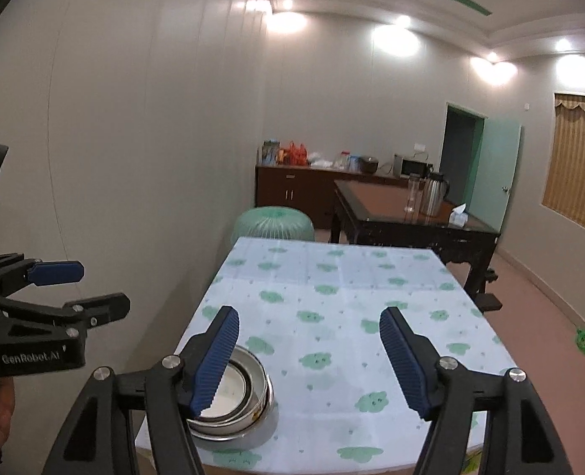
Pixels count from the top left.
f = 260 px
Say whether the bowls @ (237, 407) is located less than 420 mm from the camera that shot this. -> Yes
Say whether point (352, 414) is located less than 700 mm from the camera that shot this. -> Yes
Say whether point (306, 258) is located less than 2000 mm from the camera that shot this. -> Yes
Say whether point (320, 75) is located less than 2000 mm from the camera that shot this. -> No
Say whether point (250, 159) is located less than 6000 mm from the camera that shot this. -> Yes
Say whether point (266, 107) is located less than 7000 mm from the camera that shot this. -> Yes
